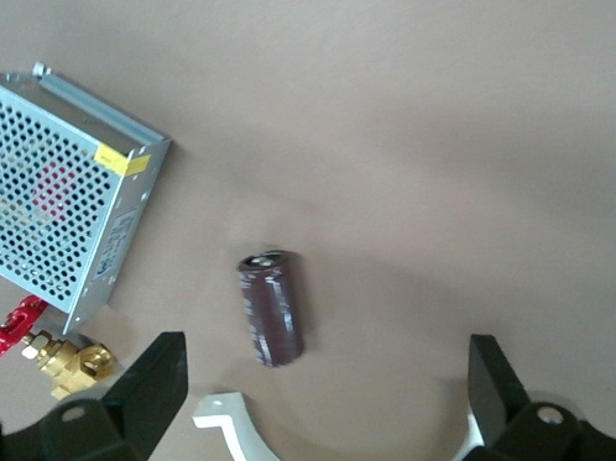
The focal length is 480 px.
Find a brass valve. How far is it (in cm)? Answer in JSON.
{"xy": [63, 360], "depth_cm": 31.3}
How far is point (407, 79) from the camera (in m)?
0.254
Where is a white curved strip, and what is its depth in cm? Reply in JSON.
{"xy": [244, 425], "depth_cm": 31.2}
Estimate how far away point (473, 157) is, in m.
0.257
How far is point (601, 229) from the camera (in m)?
0.254
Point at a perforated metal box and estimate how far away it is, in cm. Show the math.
Location: (58, 192)
Edge pixels: (4, 277), (81, 87)
Size in the image = √((81 - 4)² + (277 - 87)²) = 205 px
Physical size ≈ 12.3 cm
Distance = focal length · physical size / size in the image = 480 · 12.3 / 205 = 28.8 cm
